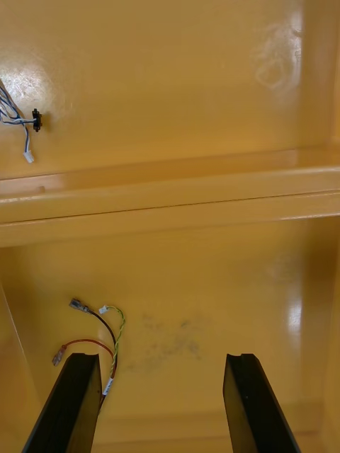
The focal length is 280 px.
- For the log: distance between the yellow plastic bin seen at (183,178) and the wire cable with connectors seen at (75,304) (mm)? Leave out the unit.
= 162
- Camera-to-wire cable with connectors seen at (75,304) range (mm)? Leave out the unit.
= 251
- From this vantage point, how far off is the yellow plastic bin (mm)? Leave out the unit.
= 159
